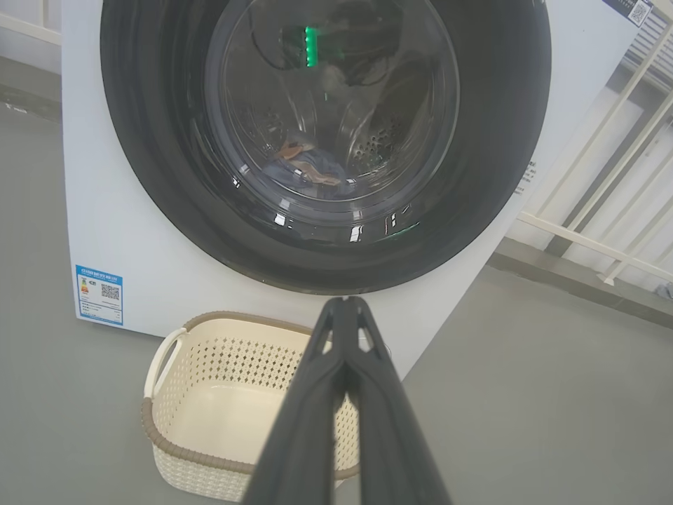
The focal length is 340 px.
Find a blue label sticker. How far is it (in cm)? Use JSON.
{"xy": [98, 295], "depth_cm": 49.5}
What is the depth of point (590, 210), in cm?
146.7
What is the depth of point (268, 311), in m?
0.524
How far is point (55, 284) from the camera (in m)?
0.569
